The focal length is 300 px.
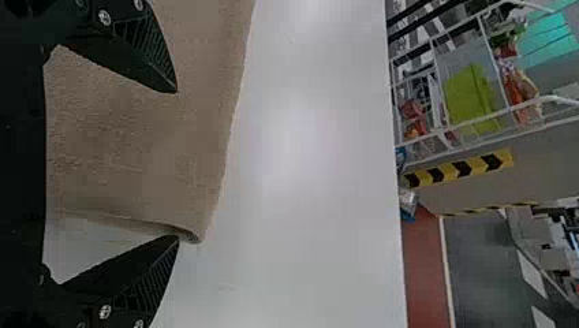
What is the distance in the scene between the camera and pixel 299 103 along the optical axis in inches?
15.60

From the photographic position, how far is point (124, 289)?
5.09 inches

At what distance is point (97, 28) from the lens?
0.121 m

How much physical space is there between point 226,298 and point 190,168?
11.2 cm

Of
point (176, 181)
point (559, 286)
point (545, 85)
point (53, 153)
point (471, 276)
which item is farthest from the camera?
point (559, 286)

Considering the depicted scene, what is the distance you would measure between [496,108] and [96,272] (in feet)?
6.196

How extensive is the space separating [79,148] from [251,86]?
0.622 feet

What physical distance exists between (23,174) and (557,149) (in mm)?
2493

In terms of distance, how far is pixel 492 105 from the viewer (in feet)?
5.166

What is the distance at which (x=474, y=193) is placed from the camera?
8.026 ft

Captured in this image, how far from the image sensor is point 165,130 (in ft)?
0.796

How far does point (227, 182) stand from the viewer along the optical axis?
0.916ft

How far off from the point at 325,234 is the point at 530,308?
20.506 feet

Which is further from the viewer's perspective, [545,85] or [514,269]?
[514,269]

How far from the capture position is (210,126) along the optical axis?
27.0 cm

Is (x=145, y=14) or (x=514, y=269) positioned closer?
(x=145, y=14)

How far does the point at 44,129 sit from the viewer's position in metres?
0.096

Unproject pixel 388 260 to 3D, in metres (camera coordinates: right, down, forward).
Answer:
(0.142, 0.147, 0.444)

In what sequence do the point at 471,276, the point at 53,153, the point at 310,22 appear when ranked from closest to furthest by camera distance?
the point at 53,153 → the point at 310,22 → the point at 471,276

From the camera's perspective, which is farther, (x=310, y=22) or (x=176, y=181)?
(x=310, y=22)

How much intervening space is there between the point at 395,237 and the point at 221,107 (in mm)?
350

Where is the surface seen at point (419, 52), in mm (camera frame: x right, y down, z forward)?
(934, -816, 2186)

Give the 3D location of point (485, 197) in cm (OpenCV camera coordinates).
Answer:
(160.7, 29.2, 247.0)
